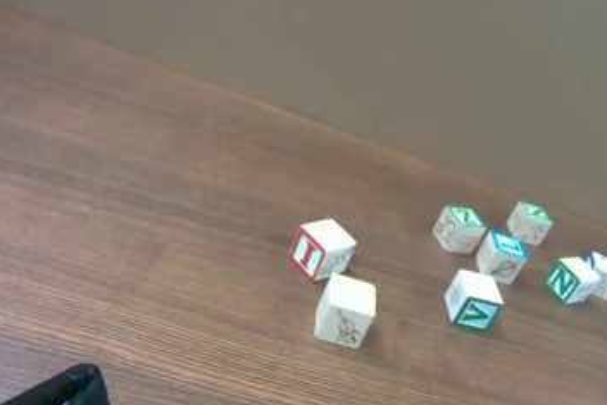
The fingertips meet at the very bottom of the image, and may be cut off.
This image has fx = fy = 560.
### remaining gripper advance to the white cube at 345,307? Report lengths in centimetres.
roughly 20.1 centimeters

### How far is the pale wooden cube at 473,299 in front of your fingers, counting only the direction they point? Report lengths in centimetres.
roughly 25.5 centimeters

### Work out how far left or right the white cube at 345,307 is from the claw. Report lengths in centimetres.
left by 2.2 centimeters

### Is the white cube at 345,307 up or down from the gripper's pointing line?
down

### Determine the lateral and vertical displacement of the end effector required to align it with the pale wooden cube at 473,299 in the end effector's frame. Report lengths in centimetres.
right by 6.4 centimeters, then down by 16.9 centimeters

